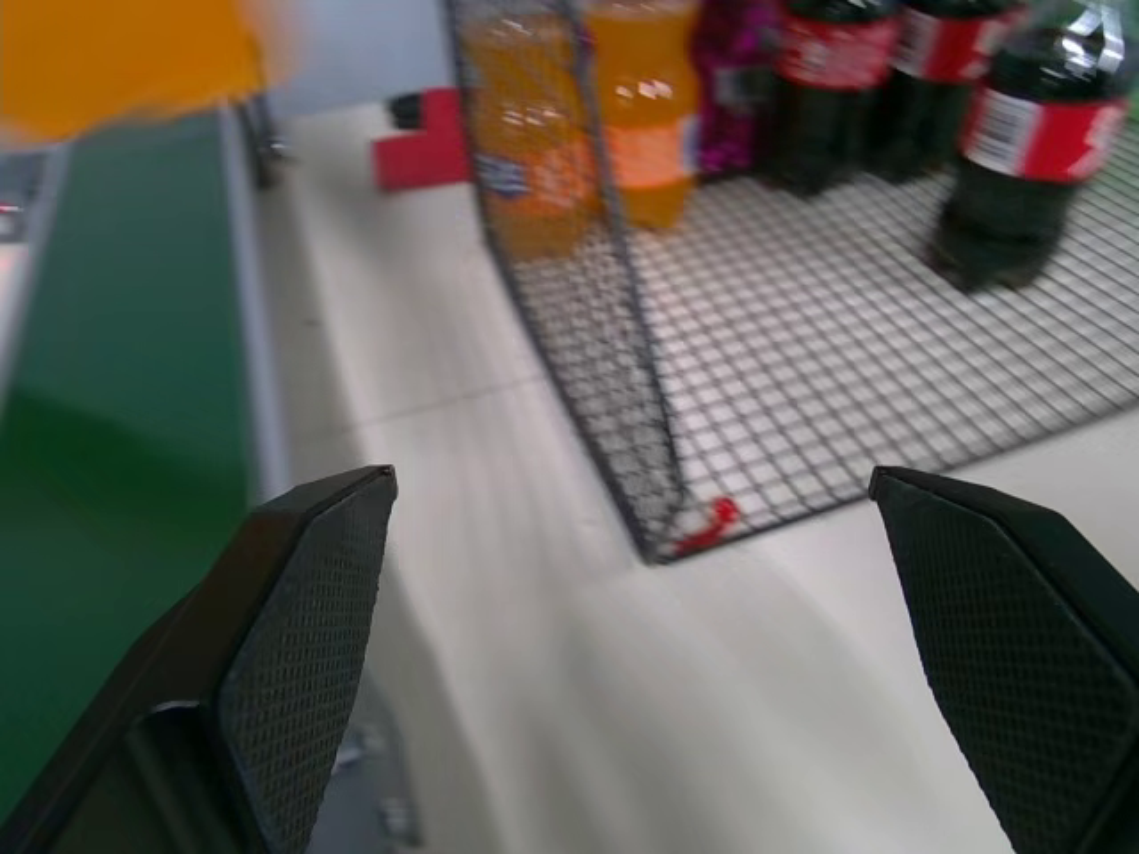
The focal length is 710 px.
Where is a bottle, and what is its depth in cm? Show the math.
Position in the image: (1050, 105)
Edges: (972, 110), (1096, 169)
Span in pixels = sqrt((1096 - 972)^2 + (169 - 110)^2) = 137 px
True span: about 5.7 cm
Distance = focal length * true span / span in pixels = 710 * 5.7 / 137 = 29.5 cm
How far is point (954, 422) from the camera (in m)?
0.30
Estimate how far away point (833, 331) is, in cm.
34.4
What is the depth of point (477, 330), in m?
0.36
